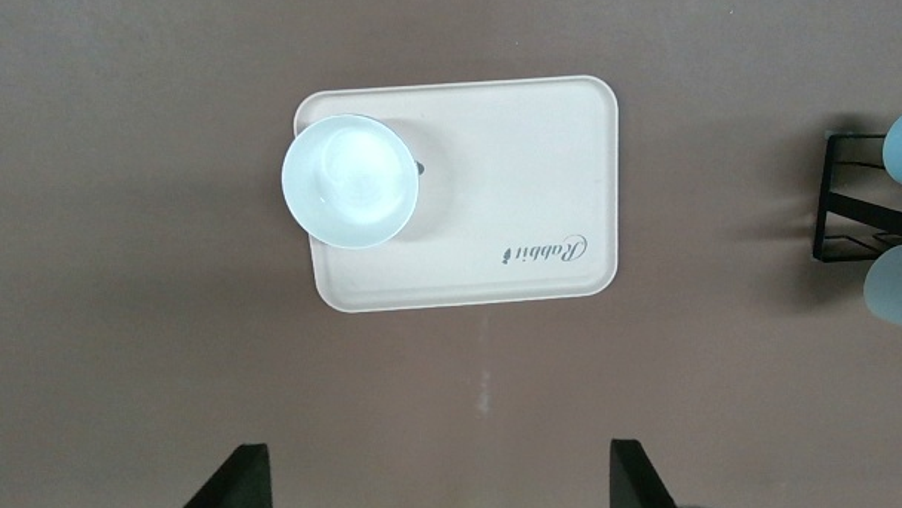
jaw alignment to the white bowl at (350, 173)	11.2 centimeters to the left, 8.7 centimeters up
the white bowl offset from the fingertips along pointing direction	38.8 centimeters
